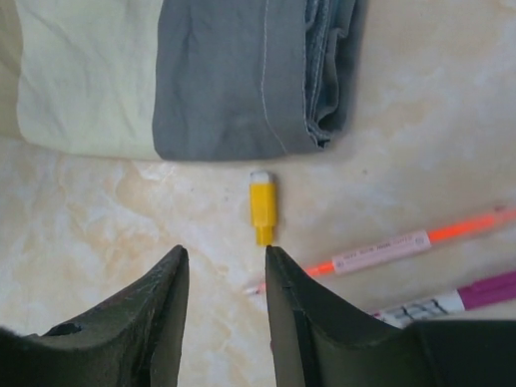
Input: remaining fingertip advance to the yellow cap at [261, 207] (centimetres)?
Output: 5 centimetres
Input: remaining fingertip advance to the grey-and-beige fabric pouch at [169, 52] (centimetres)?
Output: 12 centimetres
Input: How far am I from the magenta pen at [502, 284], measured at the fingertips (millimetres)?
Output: 128 millimetres
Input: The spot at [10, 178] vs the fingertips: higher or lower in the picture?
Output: higher
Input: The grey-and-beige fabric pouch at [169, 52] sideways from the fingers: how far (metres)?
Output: 0.03 metres left
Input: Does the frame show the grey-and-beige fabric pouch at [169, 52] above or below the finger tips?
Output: above
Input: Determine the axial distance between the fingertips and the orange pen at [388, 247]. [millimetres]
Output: 26 millimetres
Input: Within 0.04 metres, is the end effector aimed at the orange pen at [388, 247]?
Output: nope
